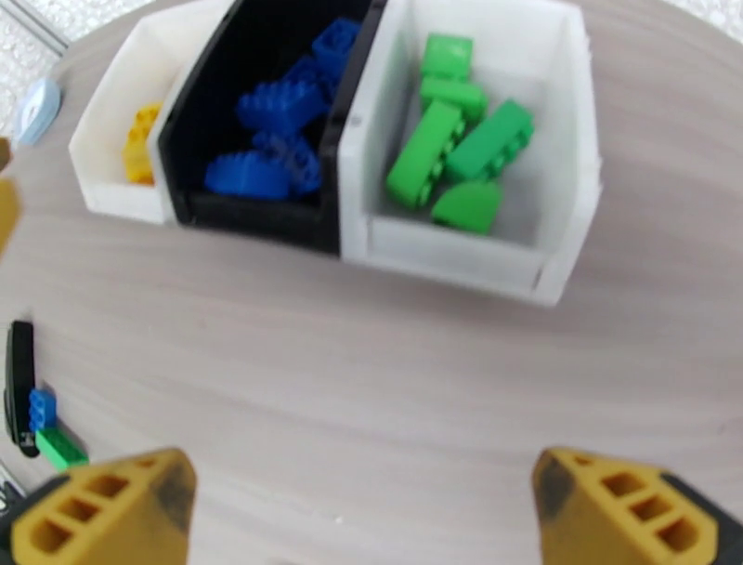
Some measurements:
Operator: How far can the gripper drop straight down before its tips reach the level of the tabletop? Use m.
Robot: 0.135 m
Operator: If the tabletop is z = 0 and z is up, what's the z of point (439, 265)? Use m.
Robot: 0.037 m
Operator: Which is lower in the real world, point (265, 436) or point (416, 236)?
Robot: Point (265, 436)
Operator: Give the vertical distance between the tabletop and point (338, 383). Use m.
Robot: 0.000 m
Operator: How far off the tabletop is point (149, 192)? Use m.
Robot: 0.043 m
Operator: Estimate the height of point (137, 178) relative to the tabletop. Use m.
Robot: 0.041 m
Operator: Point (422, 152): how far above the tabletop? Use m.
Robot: 0.036 m
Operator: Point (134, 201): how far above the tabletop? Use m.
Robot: 0.038 m
